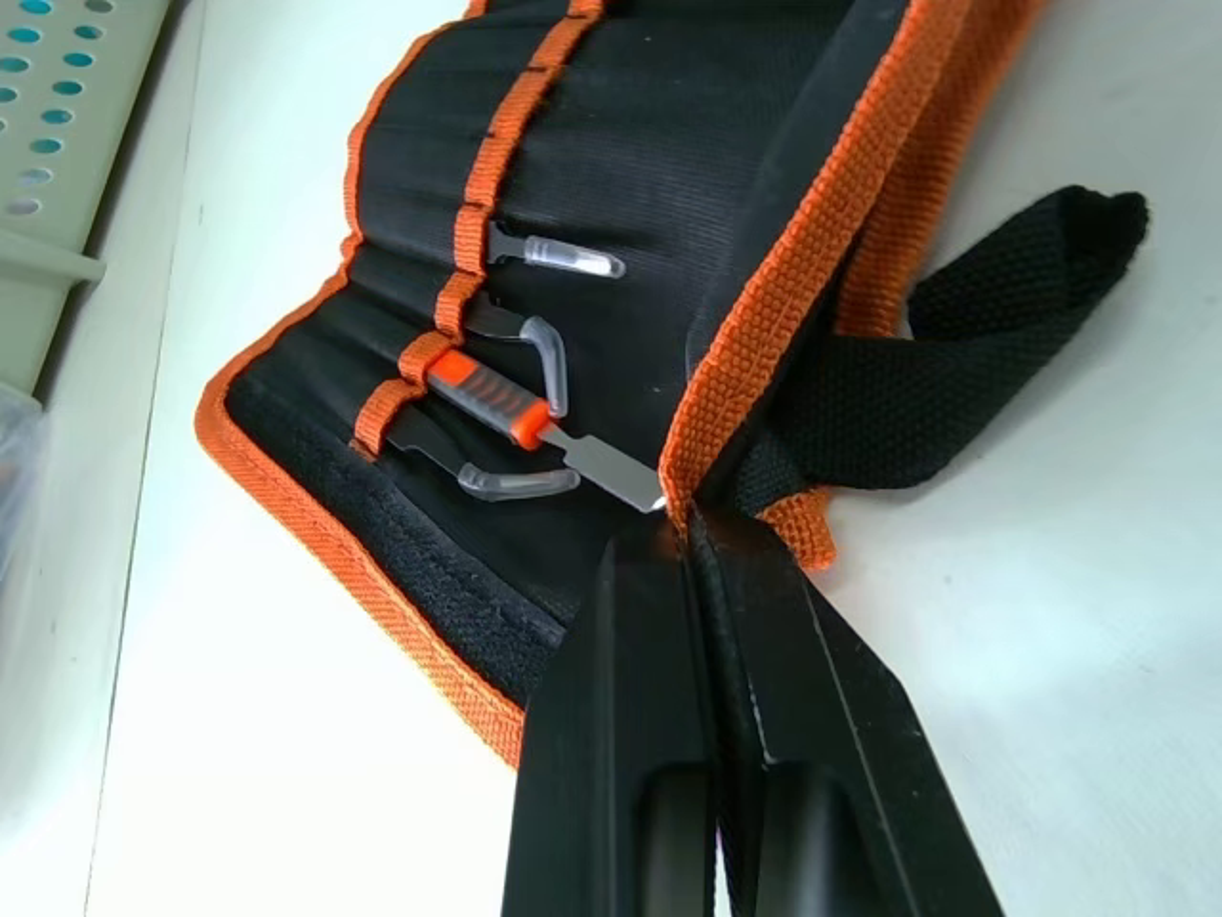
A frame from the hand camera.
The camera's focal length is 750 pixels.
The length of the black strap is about 5.7cm.
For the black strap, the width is 2.0cm.
